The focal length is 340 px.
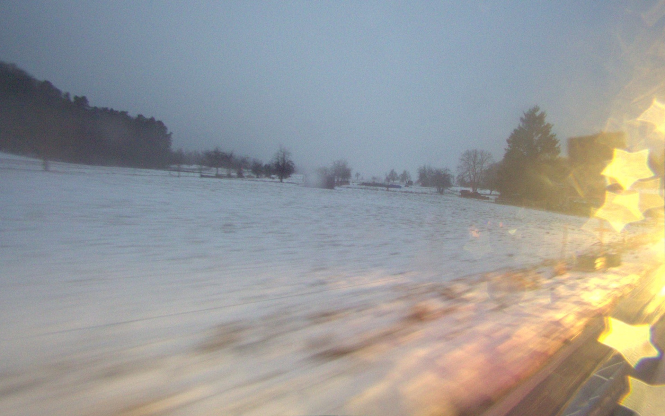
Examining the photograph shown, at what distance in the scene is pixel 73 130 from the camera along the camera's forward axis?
39537 mm

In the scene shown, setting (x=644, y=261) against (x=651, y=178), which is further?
(x=651, y=178)

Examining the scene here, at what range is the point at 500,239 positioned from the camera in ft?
49.7

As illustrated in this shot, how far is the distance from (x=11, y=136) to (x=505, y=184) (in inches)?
2949

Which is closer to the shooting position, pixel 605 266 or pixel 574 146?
pixel 605 266

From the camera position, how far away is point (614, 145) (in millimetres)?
8865

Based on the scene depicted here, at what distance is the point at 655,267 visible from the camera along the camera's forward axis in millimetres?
8608

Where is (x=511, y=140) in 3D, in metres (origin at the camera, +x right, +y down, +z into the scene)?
(35.63, -11.96, 66.98)

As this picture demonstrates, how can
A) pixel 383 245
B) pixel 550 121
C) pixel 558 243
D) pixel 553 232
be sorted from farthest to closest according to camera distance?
pixel 550 121 → pixel 553 232 → pixel 558 243 → pixel 383 245

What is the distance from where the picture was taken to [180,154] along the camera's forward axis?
2718 inches

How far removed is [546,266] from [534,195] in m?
68.7

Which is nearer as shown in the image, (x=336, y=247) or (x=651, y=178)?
(x=336, y=247)

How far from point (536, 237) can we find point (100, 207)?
19303 millimetres

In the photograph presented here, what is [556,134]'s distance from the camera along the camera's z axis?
6196 centimetres

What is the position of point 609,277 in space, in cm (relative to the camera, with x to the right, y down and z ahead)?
(589, 148, 720)

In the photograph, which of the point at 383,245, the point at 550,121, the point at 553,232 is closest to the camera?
the point at 383,245

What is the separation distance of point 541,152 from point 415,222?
183 ft

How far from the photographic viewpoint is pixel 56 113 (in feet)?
126

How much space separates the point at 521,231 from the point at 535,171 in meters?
50.4

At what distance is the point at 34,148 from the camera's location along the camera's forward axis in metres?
38.6

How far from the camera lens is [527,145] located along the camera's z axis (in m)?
63.3

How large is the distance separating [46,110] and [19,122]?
5376mm

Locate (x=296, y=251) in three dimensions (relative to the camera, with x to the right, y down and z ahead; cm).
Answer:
(-81, 117, 878)
